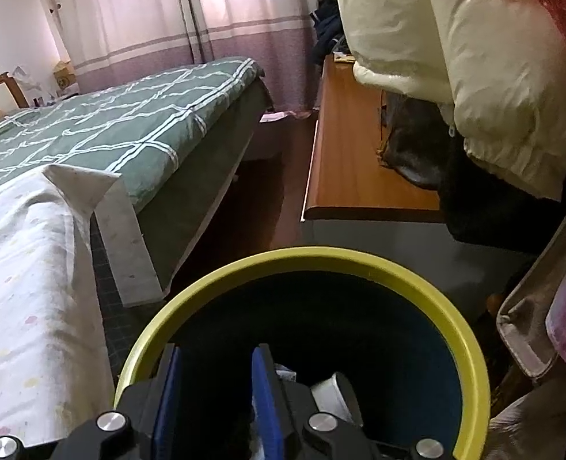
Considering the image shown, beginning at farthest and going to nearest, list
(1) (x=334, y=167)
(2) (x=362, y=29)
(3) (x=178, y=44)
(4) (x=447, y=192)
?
(3) (x=178, y=44), (1) (x=334, y=167), (4) (x=447, y=192), (2) (x=362, y=29)

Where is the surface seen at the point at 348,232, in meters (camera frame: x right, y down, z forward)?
(0.107, 0.003, 0.572)

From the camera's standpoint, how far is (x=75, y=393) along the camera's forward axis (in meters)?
0.159

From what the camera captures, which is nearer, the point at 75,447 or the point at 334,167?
the point at 75,447

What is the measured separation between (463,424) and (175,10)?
3.062 metres

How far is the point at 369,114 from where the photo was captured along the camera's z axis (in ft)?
2.998

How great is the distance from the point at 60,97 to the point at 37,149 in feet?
7.052

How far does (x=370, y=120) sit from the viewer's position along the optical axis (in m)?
0.876

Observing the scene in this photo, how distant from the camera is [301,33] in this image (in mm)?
2392

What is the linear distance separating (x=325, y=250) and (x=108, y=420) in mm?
227

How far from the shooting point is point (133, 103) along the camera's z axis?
1.449 meters

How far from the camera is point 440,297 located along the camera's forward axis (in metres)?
0.228

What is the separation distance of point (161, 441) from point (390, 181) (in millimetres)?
600

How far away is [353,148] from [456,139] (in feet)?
1.506

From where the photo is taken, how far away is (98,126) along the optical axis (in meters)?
1.242

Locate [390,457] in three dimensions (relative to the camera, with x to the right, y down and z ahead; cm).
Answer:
(2.8, 5.2, 6.9)

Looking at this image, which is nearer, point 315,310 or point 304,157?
point 315,310

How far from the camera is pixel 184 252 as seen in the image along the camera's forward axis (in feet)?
3.435

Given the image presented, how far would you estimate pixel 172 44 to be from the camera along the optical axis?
2538 millimetres

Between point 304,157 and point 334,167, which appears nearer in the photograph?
point 334,167

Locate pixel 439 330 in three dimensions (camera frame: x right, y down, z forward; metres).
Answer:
(0.111, 0.065, 0.223)

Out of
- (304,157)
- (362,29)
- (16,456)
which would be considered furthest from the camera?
(304,157)

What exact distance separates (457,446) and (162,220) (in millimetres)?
890
